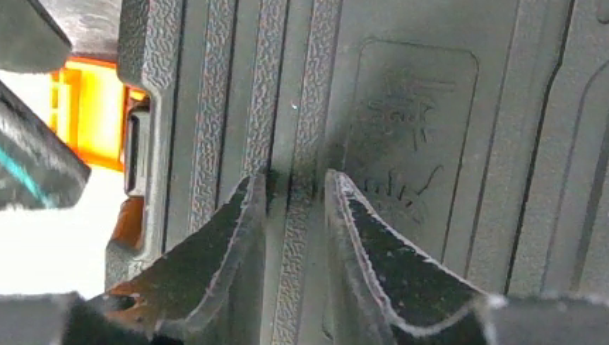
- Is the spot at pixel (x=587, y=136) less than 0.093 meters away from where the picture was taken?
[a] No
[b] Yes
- [a]
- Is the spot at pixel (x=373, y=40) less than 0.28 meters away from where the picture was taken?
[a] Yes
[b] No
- [a]
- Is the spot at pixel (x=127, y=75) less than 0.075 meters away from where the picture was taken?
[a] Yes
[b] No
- [b]
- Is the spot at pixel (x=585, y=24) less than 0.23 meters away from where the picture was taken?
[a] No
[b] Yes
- [b]
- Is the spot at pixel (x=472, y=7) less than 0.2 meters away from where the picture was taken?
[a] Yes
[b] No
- [a]
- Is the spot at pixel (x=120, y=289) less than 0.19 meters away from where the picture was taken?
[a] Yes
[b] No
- [a]
